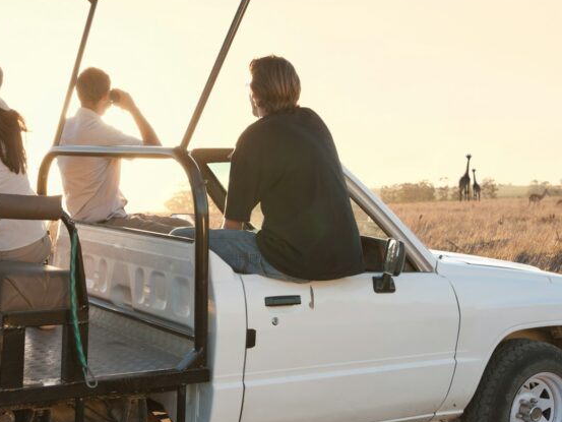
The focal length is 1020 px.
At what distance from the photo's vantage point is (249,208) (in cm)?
495

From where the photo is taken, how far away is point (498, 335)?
5671 mm

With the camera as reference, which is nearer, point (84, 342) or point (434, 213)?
point (84, 342)

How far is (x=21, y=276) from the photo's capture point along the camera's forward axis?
4.05m

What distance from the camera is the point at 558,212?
97.4 ft

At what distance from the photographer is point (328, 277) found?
4.90 meters

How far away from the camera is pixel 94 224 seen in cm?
590

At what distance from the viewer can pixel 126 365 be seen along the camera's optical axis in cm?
460

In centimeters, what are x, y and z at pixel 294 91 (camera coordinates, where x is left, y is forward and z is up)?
(-7, 509, 60)

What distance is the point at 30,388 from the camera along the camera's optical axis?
13.3 ft

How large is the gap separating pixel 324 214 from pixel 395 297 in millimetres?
638

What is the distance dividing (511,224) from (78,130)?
63.6ft

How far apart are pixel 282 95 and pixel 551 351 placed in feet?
7.13

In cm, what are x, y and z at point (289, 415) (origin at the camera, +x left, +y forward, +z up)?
(-4, 487, -97)

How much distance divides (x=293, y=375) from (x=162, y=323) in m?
0.68

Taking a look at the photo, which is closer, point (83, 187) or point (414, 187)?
point (83, 187)

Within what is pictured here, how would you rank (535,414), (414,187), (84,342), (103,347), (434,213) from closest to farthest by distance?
(84,342), (103,347), (535,414), (434,213), (414,187)

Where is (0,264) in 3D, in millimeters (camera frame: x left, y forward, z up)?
(1186, 4250, -229)

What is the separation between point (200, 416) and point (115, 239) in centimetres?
129

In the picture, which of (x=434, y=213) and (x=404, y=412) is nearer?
(x=404, y=412)

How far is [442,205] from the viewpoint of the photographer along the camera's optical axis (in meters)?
41.5

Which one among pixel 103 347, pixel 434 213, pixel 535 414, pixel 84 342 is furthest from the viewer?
pixel 434 213

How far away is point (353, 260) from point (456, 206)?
1369 inches
